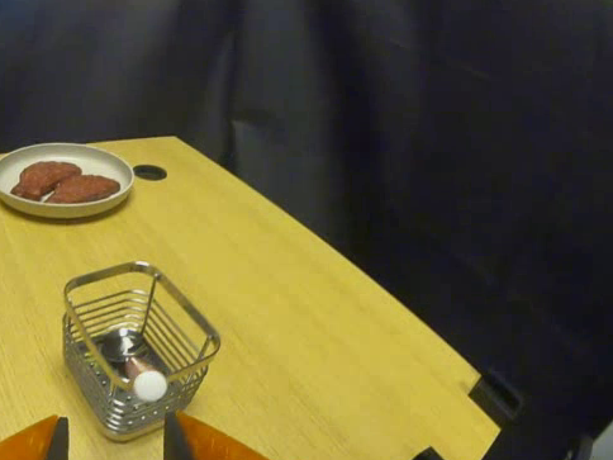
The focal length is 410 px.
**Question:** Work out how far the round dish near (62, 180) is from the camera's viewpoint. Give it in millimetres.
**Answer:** 475 millimetres

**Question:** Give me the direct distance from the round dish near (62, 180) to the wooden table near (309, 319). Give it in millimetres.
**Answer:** 374 millimetres

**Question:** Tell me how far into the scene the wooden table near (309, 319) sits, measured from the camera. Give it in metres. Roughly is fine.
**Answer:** 0.42 metres

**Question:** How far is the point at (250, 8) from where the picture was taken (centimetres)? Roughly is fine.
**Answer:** 92 centimetres

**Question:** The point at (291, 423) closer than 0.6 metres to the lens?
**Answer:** yep

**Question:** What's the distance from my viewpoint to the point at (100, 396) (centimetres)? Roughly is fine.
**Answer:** 22 centimetres

